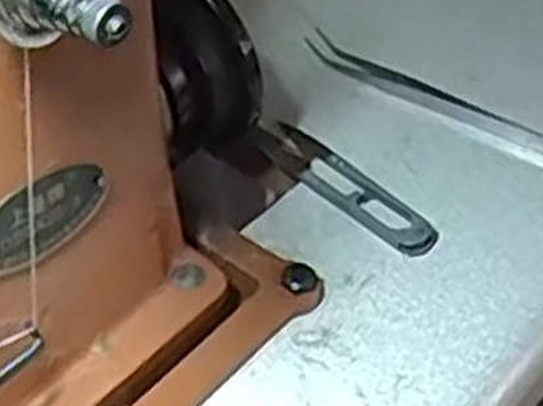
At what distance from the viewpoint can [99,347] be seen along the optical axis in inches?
15.57

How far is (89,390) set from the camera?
0.386m

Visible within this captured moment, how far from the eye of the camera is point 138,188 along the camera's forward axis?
0.377 metres

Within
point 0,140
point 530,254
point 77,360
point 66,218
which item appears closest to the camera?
point 0,140

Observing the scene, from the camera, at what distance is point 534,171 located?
0.486 m

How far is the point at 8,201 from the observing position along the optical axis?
324 mm

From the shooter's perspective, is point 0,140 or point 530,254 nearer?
point 0,140

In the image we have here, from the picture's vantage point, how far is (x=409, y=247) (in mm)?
448

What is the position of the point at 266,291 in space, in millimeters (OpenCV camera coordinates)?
(-2, 36, 427)

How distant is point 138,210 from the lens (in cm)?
38.2

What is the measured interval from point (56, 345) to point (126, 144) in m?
0.078

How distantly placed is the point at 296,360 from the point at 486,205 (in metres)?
0.119

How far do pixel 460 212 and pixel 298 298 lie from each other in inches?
3.54

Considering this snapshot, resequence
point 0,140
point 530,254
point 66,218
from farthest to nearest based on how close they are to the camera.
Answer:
point 530,254, point 66,218, point 0,140

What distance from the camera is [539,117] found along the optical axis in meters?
0.495

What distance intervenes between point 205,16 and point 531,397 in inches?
8.01

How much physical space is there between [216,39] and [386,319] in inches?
5.21

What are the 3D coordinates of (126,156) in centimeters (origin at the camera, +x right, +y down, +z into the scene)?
(-4.9, -1.6, 36.2)

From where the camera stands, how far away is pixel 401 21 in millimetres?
552

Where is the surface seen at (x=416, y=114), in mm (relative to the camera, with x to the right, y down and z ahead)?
(71, -43, 505)

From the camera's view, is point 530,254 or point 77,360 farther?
point 530,254

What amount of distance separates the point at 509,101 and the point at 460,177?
0.055m
